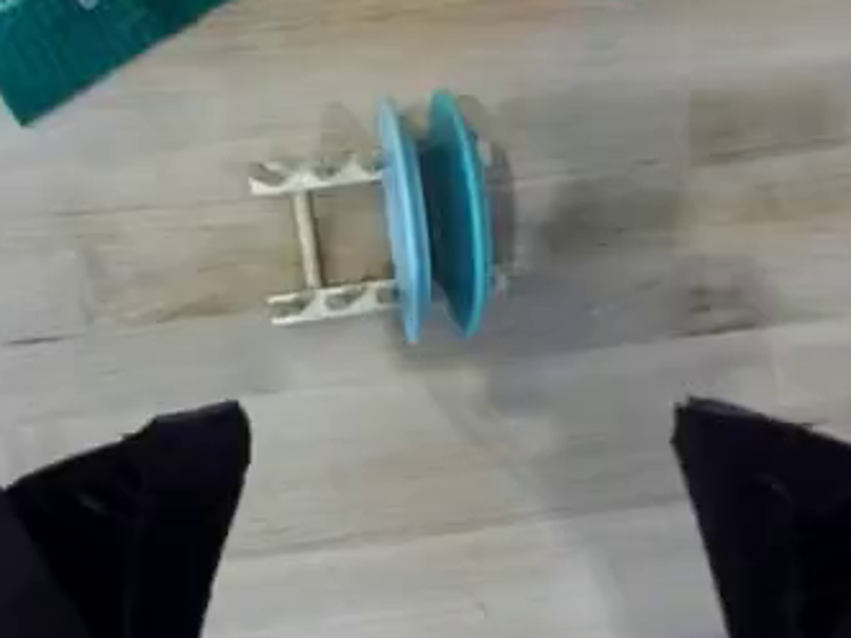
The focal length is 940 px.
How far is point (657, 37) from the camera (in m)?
0.50
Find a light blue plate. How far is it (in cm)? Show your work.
Position in the image: (401, 167)
Edges: (395, 107), (418, 337)
Size in the image = sqrt((418 - 395)**2 + (337 - 107)**2) = 231 px
True size ~ 10.1 cm
Distance = focal length * true size / size in the image = 940 * 10.1 / 231 = 41.1 cm
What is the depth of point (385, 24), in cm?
49.3
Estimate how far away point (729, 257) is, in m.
0.51
